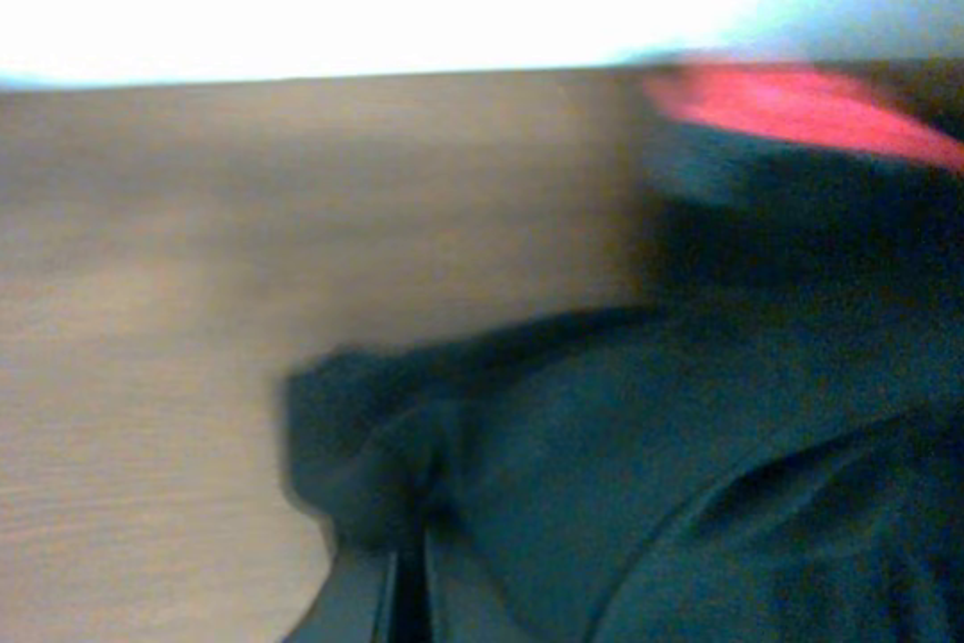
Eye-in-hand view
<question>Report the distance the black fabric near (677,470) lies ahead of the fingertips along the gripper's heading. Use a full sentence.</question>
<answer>Looking down the gripper's axis, the fingertips are behind the black fabric near (677,470) by 14 centimeters.</answer>
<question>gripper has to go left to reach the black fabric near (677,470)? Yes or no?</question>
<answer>No</answer>
